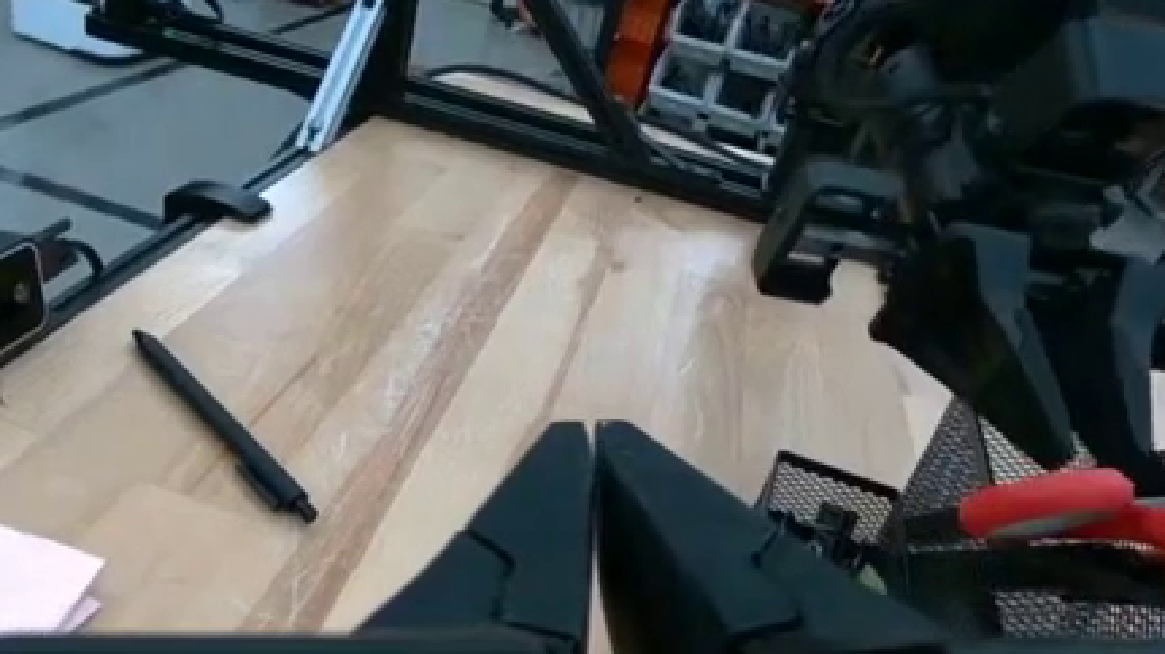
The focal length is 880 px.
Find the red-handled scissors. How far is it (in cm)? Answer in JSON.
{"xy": [1077, 504], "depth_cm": 23.3}
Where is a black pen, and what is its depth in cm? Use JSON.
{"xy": [260, 468], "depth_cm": 34.9}
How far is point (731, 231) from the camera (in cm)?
66.9
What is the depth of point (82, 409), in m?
0.37
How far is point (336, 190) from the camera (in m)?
0.60
